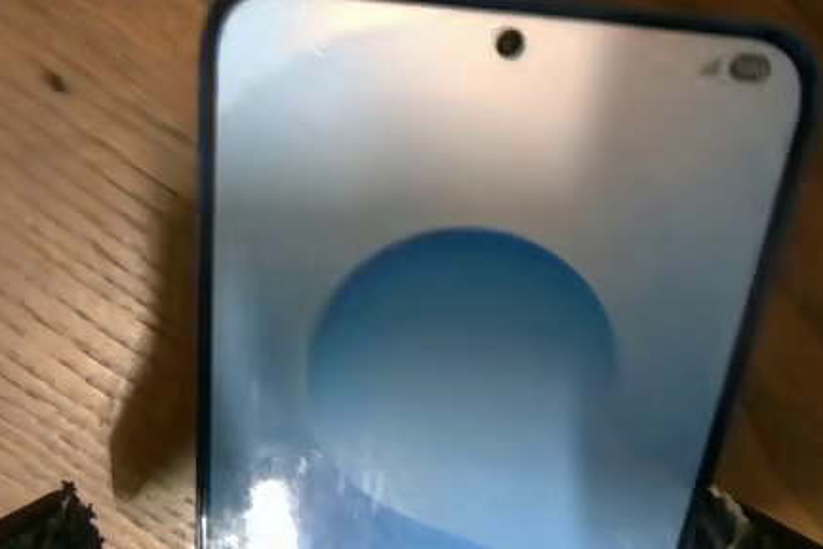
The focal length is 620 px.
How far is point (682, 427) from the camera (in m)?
0.095
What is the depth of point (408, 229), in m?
0.088
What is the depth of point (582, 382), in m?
0.092
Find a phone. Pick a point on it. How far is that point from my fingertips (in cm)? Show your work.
Where the fingertips would meet: pixel (389, 532), depth ≈ 9.5 cm
Phone: pixel (498, 170), depth ≈ 8.5 cm
Ahead = object depth − fingertip depth = 8.5 − 9.5 = -1.0 cm
Right of the fingertips ≈ 1.5 cm
Down from the fingertips ≈ -5.3 cm
Total distance = √(ahead² + right² + down²) = √((-1.0)² + 1.5² + (-5.3)²) = 5.6 cm
